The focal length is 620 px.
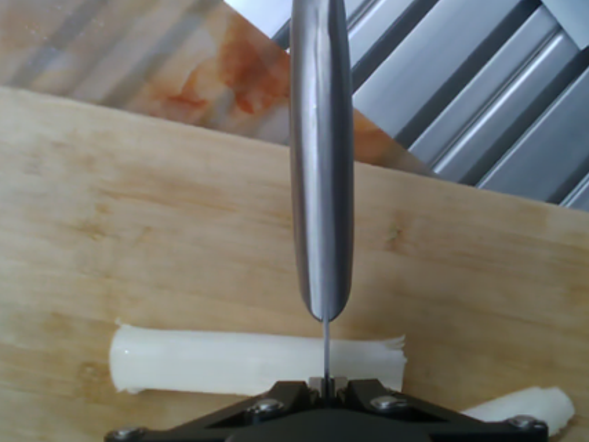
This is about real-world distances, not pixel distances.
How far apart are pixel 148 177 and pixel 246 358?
0.10 metres

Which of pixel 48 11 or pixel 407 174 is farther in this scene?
pixel 48 11

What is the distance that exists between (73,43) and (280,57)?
101 millimetres

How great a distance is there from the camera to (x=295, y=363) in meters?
0.29

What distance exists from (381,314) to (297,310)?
4.0 centimetres

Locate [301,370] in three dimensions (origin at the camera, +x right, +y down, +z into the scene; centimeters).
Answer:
(0.3, 6.9, 28.8)

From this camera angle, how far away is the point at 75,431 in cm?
30.4

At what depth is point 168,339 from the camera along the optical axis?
29.6 cm

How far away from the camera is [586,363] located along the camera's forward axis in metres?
0.29

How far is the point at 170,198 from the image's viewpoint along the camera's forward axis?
0.30 meters

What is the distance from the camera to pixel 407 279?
29.6 cm

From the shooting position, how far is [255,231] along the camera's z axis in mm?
297

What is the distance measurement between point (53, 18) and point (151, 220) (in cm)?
11.2

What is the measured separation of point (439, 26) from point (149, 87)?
14.9 centimetres

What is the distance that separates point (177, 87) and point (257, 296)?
111mm

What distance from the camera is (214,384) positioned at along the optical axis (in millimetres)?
291

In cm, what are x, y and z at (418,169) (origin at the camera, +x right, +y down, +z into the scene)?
(6.3, -2.6, 31.3)

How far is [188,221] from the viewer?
0.30m

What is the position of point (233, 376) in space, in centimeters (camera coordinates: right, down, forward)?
(-2.8, 7.1, 28.9)
